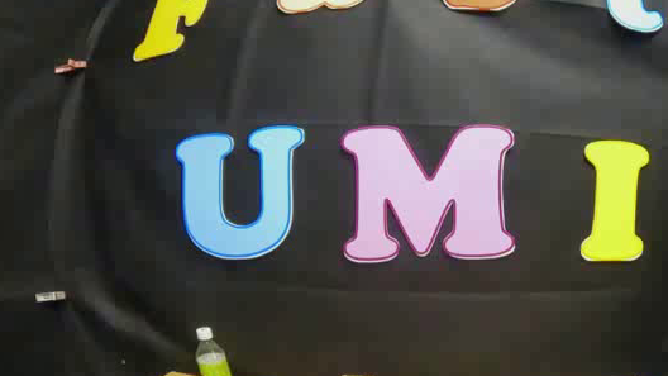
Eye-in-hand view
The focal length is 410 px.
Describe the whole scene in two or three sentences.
Large, colourful cut-out letters are spread across a black cloth-like backdrop, with a blue U, a pink-purple M and a yellow I in the middle row. Parts of more letters or shapes are cut off along the top edge, and two small clips are on the left side. A clear bottle with a white cap and green contents is at the bottom.
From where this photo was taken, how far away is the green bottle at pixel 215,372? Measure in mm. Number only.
726
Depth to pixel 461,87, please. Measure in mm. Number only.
854
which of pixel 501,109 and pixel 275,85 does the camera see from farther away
pixel 275,85
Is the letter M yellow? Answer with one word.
No
